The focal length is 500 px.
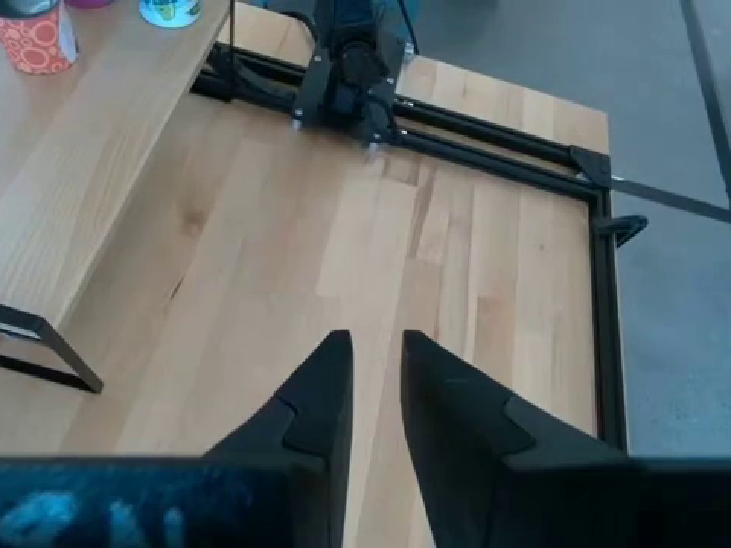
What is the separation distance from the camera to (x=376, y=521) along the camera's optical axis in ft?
1.524

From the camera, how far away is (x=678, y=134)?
2251 millimetres

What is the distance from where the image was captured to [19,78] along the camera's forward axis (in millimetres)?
413

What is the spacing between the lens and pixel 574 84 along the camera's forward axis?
2.238m

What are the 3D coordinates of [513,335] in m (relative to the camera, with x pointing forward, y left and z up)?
(0.592, -0.170, -0.071)

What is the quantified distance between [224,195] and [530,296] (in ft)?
1.283

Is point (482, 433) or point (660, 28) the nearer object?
point (482, 433)

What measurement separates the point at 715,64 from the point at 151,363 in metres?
3.042

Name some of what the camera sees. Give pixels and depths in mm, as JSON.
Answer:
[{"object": "table", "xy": [376, 343], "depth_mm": 547}]

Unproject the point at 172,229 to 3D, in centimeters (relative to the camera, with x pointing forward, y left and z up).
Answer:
(54.8, 22.1, 5.2)

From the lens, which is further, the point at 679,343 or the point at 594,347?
the point at 679,343

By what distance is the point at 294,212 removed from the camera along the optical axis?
0.598 metres

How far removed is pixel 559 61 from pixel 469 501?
2.574m

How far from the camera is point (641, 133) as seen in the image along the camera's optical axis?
2199mm

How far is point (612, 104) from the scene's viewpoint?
2238 mm

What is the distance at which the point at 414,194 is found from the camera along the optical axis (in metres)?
0.653

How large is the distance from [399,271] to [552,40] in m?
2.216

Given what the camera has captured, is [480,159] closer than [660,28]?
Yes
